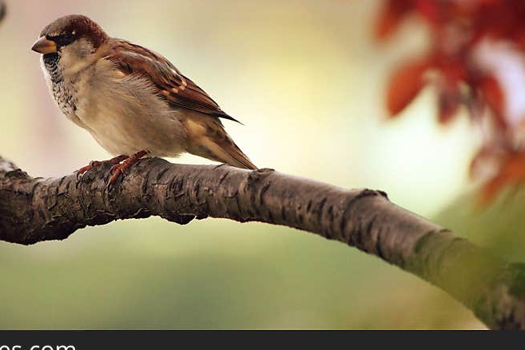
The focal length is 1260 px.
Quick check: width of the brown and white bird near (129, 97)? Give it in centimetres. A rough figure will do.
7
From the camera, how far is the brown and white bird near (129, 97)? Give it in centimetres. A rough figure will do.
61
